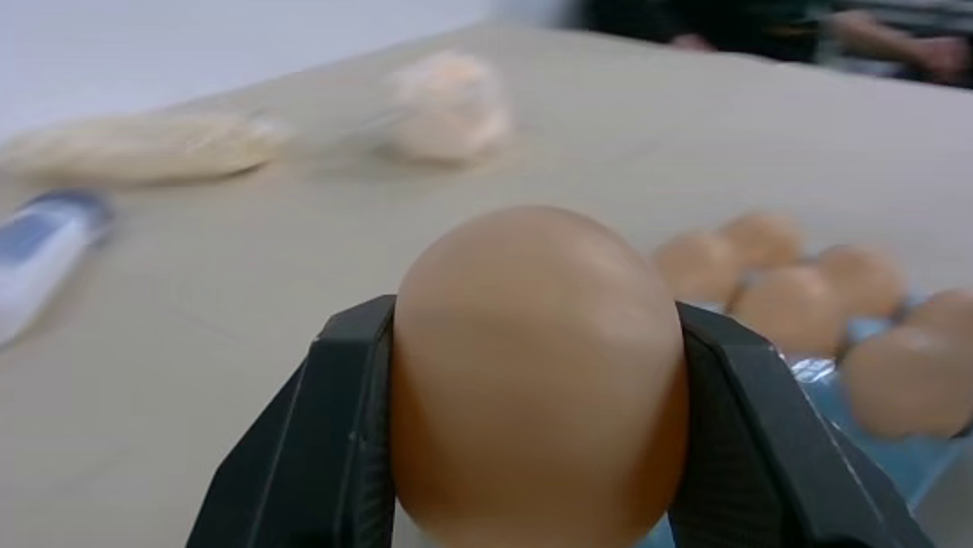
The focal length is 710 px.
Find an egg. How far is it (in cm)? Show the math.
Position in the image: (539, 399)
Edge pixels: (392, 395), (686, 395)
Apparent size = 686 − 392 = 294 px
True size ≈ 3.5 cm
Depth = focal length × true size ÷ apparent size = 710 × 3.5 ÷ 294 = 8.5 cm
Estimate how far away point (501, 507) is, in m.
0.08
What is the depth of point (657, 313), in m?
0.09
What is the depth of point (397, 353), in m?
0.09
